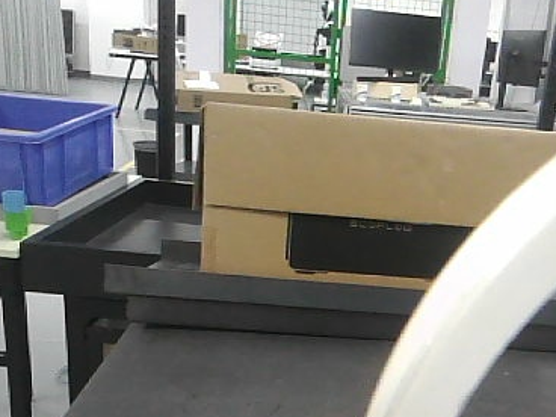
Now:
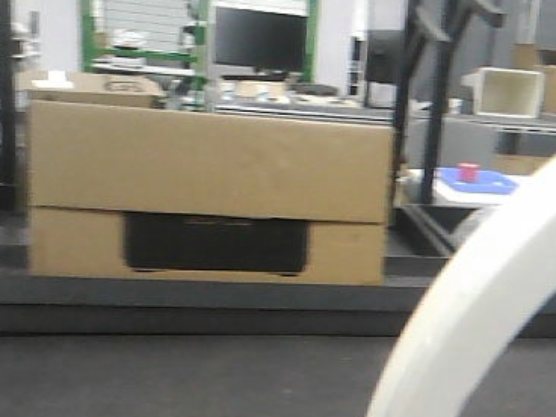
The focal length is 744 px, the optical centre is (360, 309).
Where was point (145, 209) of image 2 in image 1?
[310, 211]
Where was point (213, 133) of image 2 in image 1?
[384, 137]
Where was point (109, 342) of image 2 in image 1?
[271, 341]
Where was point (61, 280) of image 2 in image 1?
[229, 278]
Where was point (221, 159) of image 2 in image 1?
[389, 163]
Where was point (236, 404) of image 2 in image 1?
hidden
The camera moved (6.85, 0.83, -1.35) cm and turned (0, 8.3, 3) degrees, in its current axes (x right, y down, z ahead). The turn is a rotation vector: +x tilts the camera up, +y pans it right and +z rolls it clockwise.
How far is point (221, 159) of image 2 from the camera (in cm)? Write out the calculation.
In image 1: (389, 163)
Lens distortion: small
With the camera's turn undone = (389, 163) rotated by (0, -8.3, -3) degrees = (273, 164)
Parallax in x = 273 − 221 = 52 px
Pixels from centre = 273 − 360 = -87 px
Depth = (focal length × move right − pixels from centre × move ahead) / parallax = (744 × 6.85 − (-87) × (-1.35)) / 52 = (5096.4 − 117.45) / 52 = 4978.95 / 52 = 95.7 cm
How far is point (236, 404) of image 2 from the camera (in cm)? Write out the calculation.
In image 1: hidden, so can't triangulate
Depth ≈ 83.5 cm
